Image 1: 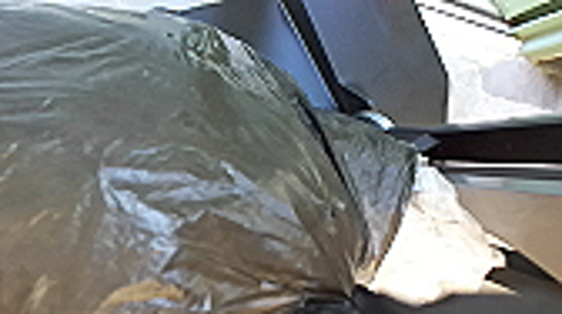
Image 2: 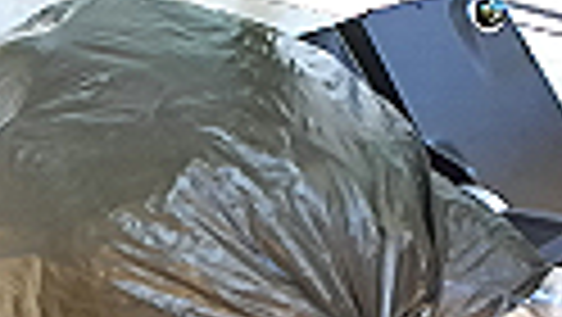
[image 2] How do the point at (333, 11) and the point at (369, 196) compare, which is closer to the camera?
point at (369, 196)
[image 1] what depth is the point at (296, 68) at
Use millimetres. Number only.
513
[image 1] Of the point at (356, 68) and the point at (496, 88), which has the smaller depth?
point at (356, 68)
